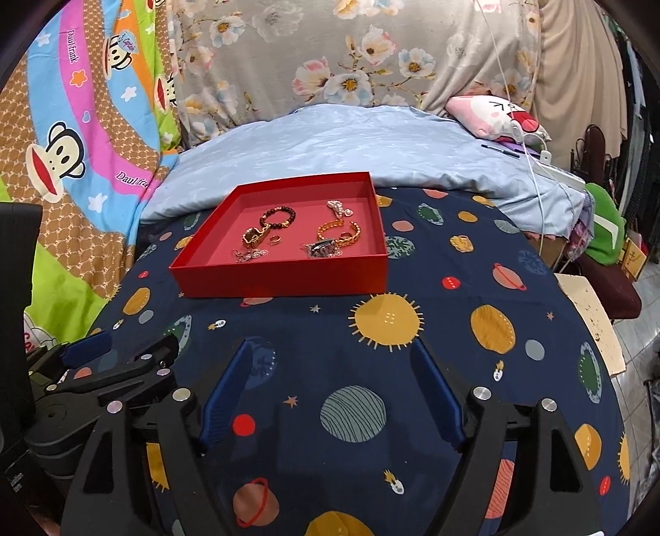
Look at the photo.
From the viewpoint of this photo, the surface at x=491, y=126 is 68.1 cm away.
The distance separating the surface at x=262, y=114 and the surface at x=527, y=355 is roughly 129.2 cm.
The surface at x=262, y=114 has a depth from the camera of 100.7 cm.
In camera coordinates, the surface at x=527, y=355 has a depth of 18.1 cm.
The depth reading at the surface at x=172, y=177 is 60.6 cm.
